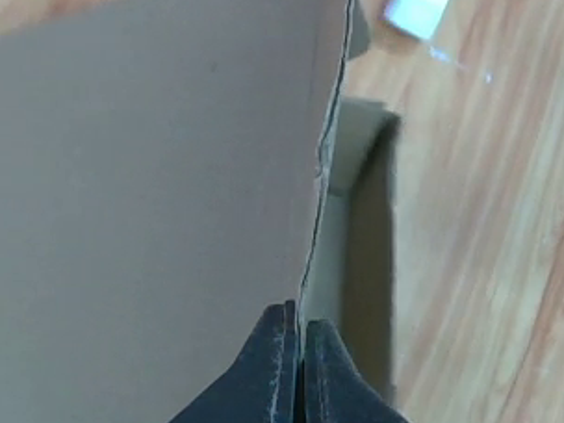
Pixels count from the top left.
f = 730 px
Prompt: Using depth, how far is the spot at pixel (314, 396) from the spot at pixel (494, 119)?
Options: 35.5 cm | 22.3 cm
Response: 35.5 cm

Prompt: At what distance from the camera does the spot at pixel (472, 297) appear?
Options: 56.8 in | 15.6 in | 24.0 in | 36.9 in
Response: 15.6 in

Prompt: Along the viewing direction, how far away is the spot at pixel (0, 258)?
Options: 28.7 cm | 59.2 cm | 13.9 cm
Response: 28.7 cm

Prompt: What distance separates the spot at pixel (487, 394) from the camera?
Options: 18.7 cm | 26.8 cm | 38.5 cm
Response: 38.5 cm

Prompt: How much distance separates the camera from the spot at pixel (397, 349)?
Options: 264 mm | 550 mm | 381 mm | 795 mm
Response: 381 mm

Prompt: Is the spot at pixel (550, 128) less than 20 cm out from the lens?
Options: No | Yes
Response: No

